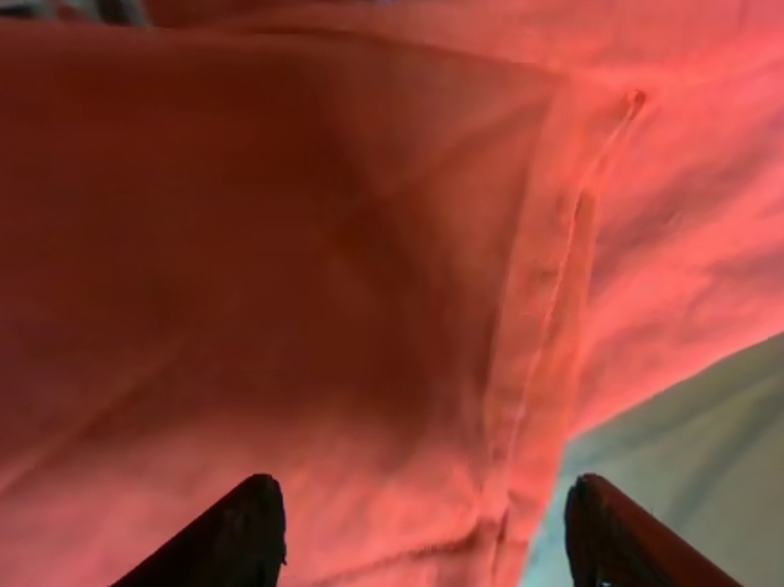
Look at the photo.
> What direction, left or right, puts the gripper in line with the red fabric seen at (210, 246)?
left
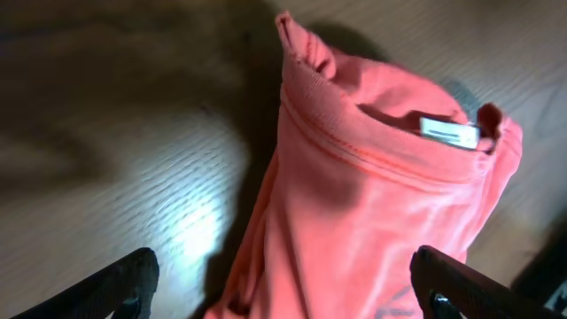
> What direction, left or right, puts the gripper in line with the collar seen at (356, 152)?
right
